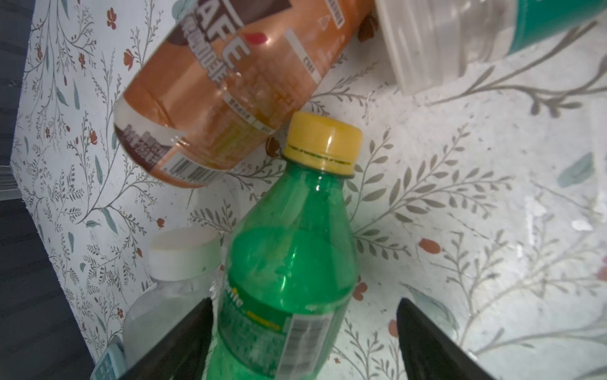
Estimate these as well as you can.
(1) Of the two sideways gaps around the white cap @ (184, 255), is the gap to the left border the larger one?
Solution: no
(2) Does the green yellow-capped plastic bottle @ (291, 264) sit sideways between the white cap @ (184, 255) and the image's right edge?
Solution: yes
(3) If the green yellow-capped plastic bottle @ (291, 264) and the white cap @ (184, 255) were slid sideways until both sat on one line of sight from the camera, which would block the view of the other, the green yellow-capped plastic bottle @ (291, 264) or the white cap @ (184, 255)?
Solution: the green yellow-capped plastic bottle
